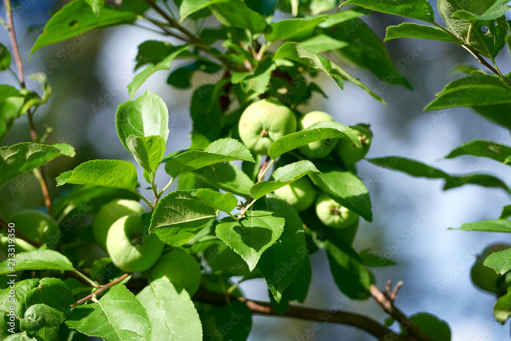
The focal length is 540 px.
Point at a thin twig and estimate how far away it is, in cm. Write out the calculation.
Location: (99, 290)
Endpoints: (71, 307), (128, 274)
Span in pixels = √((128 − 71)² + (307 − 274)²) = 66 px
Real span ≈ 4.8 cm
Distance from the camera = focal length × real span / span in pixels = 540 × 4.8 / 66 = 39.3 cm
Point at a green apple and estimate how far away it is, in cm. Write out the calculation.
Location: (265, 124)
Endpoints: (241, 138), (290, 110)
Span in pixels = √((290 − 241)² + (138 − 110)²) = 56 px
Real span ≈ 4.5 cm
Distance from the camera = focal length × real span / span in pixels = 540 × 4.5 / 56 = 43.4 cm
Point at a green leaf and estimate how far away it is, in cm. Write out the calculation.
Location: (319, 65)
Endpoints: (280, 46), (385, 102)
Span in pixels = √((385 − 280)² + (102 − 46)²) = 119 px
Real span ≈ 9.3 cm
Distance from the camera = focal length × real span / span in pixels = 540 × 9.3 / 119 = 42.2 cm
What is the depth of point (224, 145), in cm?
36.7
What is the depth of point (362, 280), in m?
0.465
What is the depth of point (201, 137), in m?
0.482
